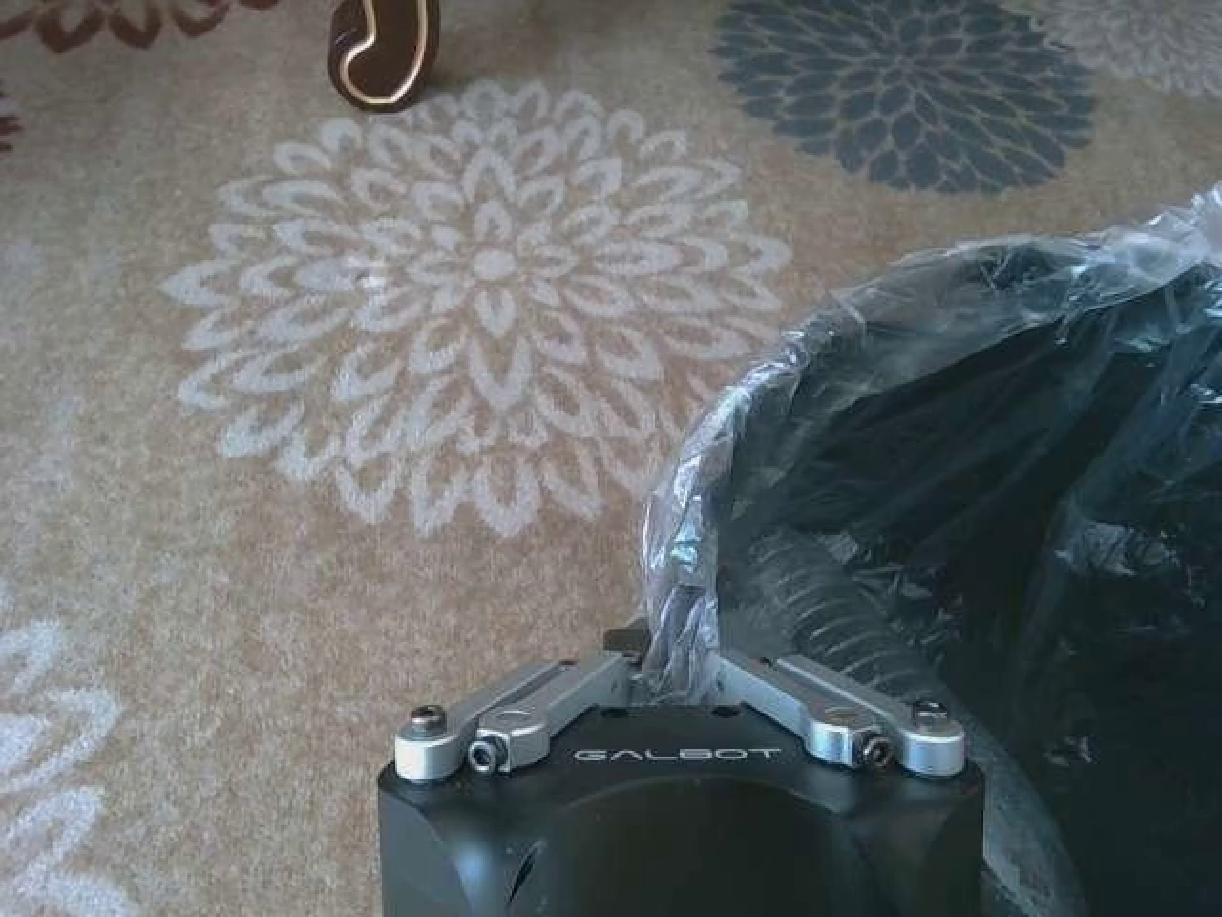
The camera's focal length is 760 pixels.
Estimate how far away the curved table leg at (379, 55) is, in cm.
60.8
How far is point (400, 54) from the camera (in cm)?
60.7
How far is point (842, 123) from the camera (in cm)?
68.1
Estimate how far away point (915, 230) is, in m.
0.617
